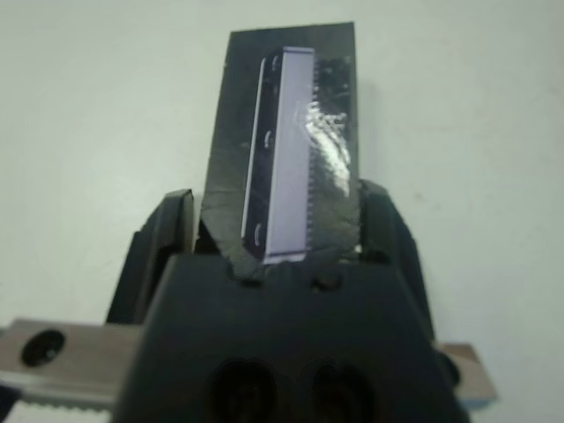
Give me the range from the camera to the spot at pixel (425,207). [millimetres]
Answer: 127 mm
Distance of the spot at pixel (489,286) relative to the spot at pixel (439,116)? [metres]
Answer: 0.090 m
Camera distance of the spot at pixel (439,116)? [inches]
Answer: 5.6 in
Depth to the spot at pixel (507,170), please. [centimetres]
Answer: 12.8 cm
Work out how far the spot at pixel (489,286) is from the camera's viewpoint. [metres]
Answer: 0.112 m
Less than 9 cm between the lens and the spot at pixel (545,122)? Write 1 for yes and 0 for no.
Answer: 0
